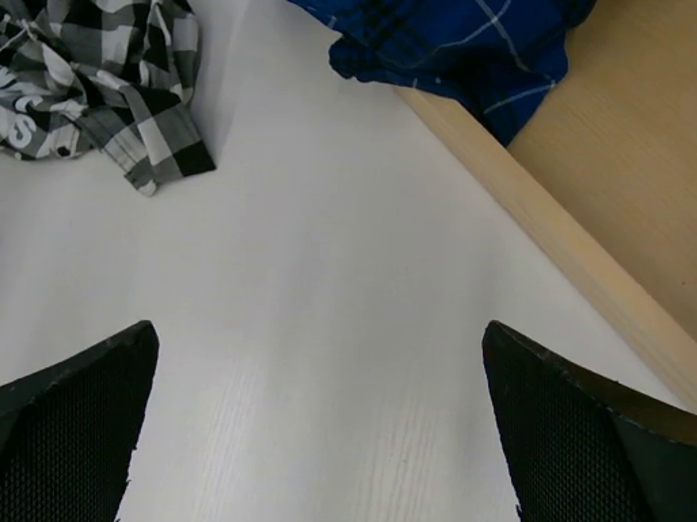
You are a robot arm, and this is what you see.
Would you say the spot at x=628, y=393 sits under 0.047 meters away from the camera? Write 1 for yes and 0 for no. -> 0
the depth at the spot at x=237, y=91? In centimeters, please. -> 52.0
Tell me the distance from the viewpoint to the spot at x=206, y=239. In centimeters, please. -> 47.7
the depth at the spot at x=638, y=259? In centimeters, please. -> 36.2
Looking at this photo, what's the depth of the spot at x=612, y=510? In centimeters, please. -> 8.4
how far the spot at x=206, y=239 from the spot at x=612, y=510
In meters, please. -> 0.432
